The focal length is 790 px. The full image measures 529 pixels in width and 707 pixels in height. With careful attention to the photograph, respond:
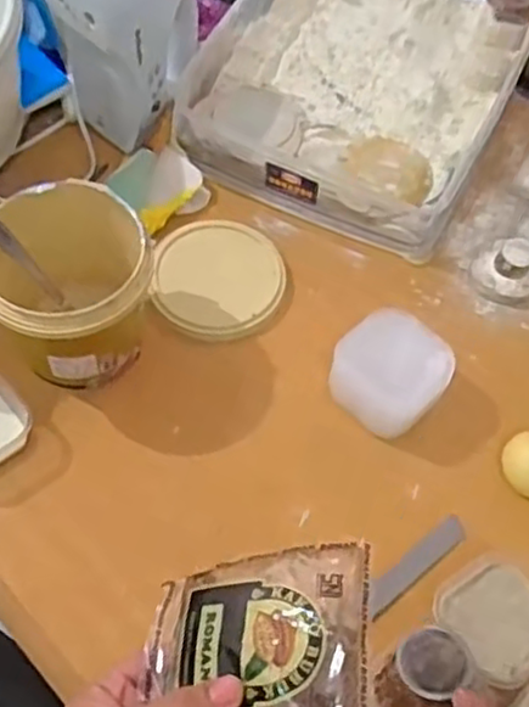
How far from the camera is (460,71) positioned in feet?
2.83

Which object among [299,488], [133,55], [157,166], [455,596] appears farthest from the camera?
[157,166]

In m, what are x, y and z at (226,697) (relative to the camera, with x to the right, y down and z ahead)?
(-0.016, 0.148, 0.331)

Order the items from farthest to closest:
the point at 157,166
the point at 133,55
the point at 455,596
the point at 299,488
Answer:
the point at 157,166, the point at 133,55, the point at 299,488, the point at 455,596

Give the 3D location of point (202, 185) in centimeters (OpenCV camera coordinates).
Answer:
(-6.1, -16.2, 77.0)

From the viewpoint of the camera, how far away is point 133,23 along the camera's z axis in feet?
2.23

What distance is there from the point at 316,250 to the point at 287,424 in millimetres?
181

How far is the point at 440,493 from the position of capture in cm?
62.6

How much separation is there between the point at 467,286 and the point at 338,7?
1.244 ft

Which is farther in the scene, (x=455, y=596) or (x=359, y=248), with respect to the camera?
(x=359, y=248)

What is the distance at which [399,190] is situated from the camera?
2.473 feet

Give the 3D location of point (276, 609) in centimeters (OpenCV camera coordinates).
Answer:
(0.6, 11.5, 35.1)

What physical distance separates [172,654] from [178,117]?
55.1cm

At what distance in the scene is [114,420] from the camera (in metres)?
0.65

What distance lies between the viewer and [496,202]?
790mm

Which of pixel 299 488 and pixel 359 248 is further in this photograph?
pixel 359 248

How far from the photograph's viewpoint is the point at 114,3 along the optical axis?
66.1 centimetres

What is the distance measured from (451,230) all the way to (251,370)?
24.8cm

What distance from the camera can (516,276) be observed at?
0.72 m

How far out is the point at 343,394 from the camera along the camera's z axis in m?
0.64

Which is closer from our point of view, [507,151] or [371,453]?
[371,453]

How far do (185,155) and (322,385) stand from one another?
11.02 inches

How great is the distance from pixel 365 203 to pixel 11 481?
1.326 ft
